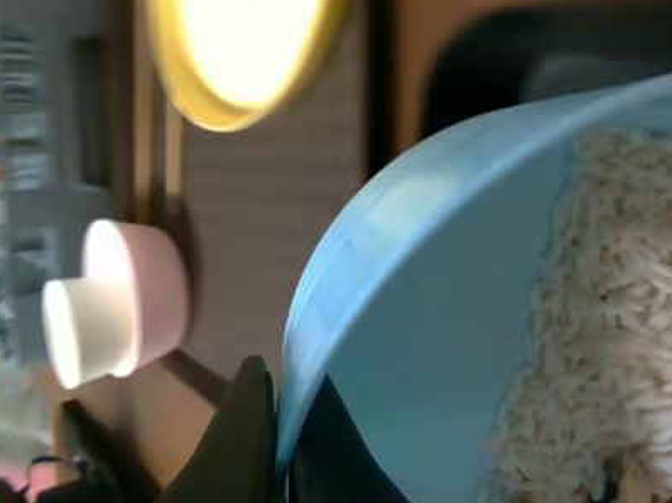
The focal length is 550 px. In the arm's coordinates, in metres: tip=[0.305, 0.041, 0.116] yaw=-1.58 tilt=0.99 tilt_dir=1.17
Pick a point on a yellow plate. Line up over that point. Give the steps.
Yellow plate: pixel (243, 31)
Spot straight below the gripper: (368, 368)
Error right in the picture ≈ -0.200 m
Error up in the picture ≈ 0.108 m
Picture right, in the arm's axes = (cos(yaw), sin(yaw)) = (cos(-1.58), sin(-1.58)) = (-0.009, -1.000)
Picture up, in the arm's axes = (-sin(yaw), cos(yaw)) = (1.000, -0.009)
Move = error right * picture right + error up * picture up = -0.200 * (-0.009, -1.000) + 0.108 * (1.000, -0.009) = (0.110, 0.199) m
New position = tip + move = (0.305, 0.041) + (0.110, 0.199) = (0.415, 0.240) m
Length of the move = sqrt(0.110^2 + 0.199^2) = 0.227 m
Lined up to begin with (within 0.02 m)? 0.227 >= 0.02, so no
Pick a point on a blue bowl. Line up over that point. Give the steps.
Blue bowl: pixel (407, 323)
Spot straight below the gripper: (368, 368)
Error right in the picture ≈ 0.005 m
Error up in the picture ≈ 0.010 m
Picture right, in the arm's axes = (cos(yaw), sin(yaw)) = (cos(-1.58), sin(-1.58)) = (-0.009, -1.000)
Picture up, in the arm's axes = (-sin(yaw), cos(yaw)) = (1.000, -0.009)
Move = error right * picture right + error up * picture up = 0.005 * (-0.009, -1.000) + 0.010 * (1.000, -0.009) = (0.010, -0.005) m
New position = tip + move = (0.305, 0.041) + (0.010, -0.005) = (0.315, 0.036) m
Length of the move = sqrt(0.010^2 + (-0.005)^2) = 0.011 m
Lined up to begin with (within 0.02 m)? 0.011 < 0.02, so yes
